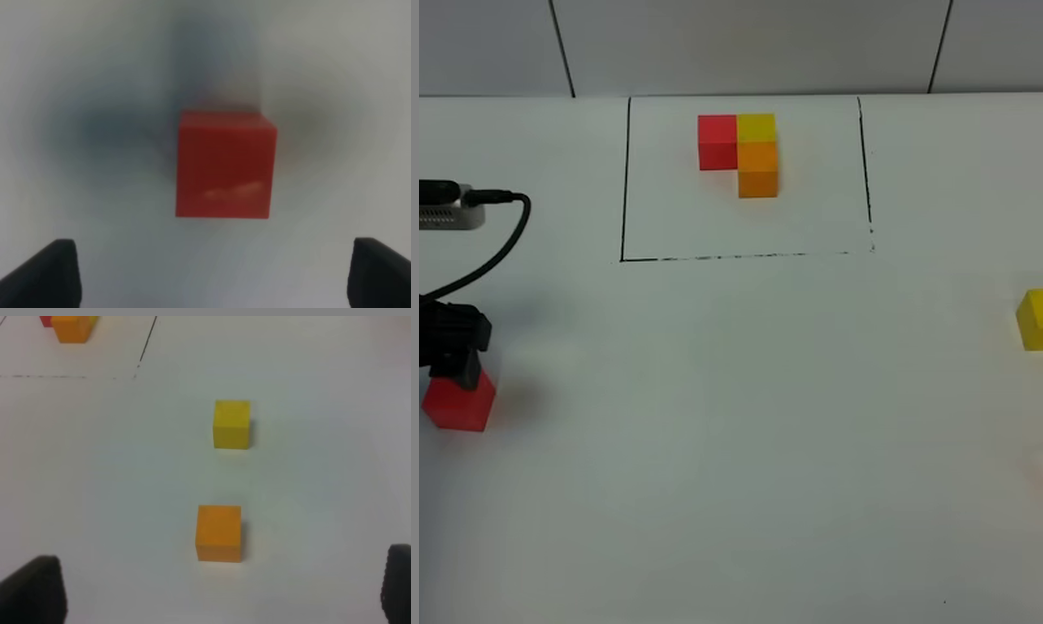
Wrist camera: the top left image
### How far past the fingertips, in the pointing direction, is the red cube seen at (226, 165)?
Approx. 5.1 centimeters.

